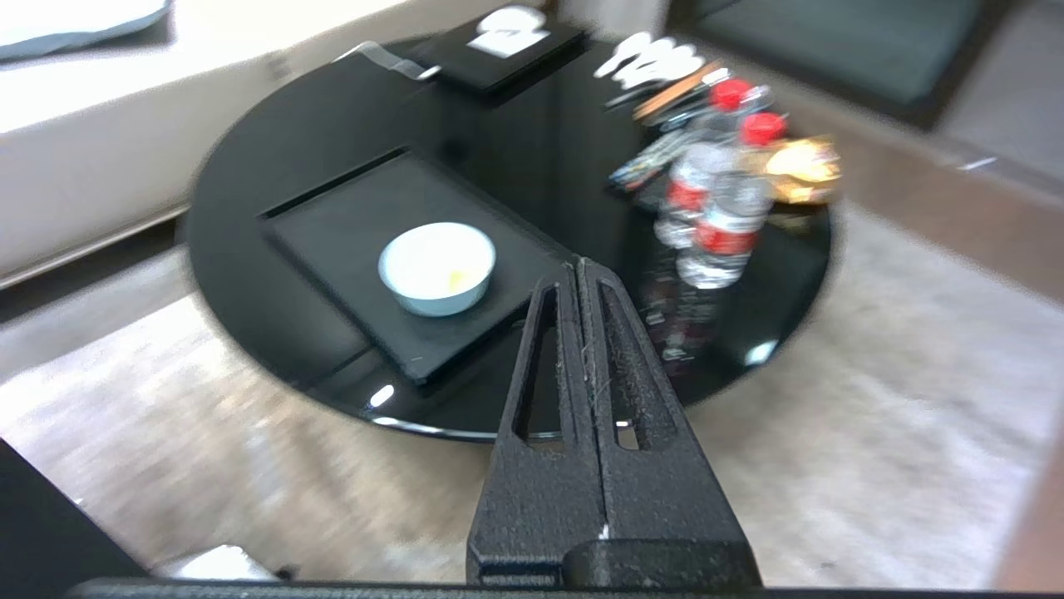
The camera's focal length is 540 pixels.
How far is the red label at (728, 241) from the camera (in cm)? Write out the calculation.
Real size ≈ 6.6 cm
Edges: (696, 236), (753, 245)
Size in pixels = √((753 − 696)² + (245 − 236)²) = 58 px
Distance from the camera = focal length × real size ÷ size in pixels = 540 × 6.6 ÷ 58 = 61.4 cm
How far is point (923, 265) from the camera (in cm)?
128.8
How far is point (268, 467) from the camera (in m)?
0.93
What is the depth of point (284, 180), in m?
0.78
